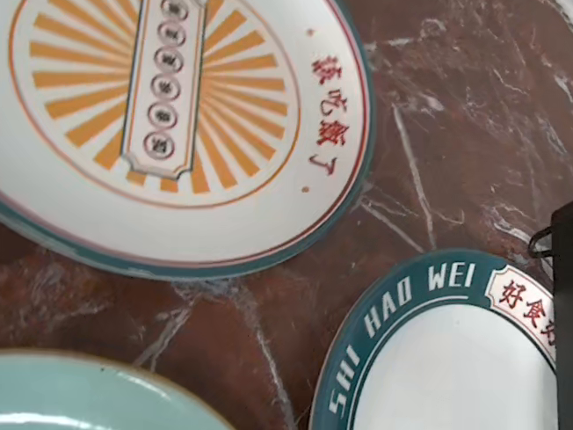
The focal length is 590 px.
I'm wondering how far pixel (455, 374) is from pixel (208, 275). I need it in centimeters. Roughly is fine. 13 cm
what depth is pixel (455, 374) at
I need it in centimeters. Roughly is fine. 29 cm
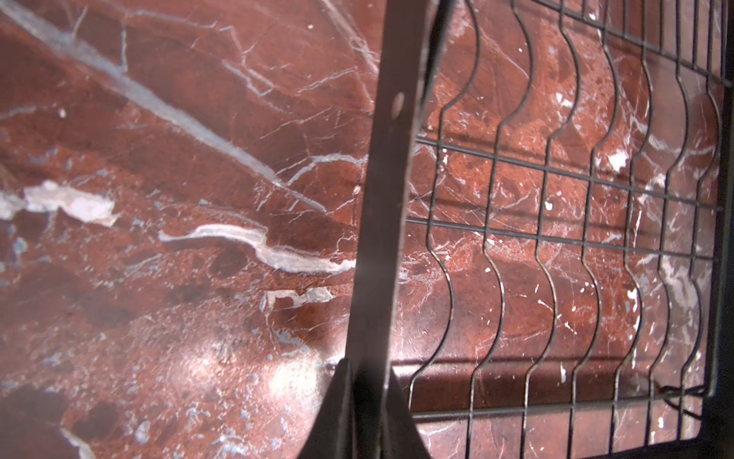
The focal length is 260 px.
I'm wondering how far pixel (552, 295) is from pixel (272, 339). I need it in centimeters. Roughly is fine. 19 cm
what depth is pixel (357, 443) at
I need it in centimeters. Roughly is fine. 8 cm
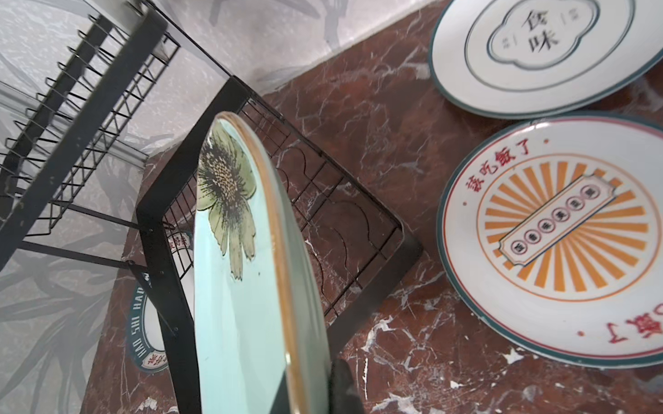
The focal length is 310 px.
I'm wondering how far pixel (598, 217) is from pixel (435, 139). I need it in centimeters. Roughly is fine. 15 cm
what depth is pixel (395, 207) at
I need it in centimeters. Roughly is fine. 34 cm
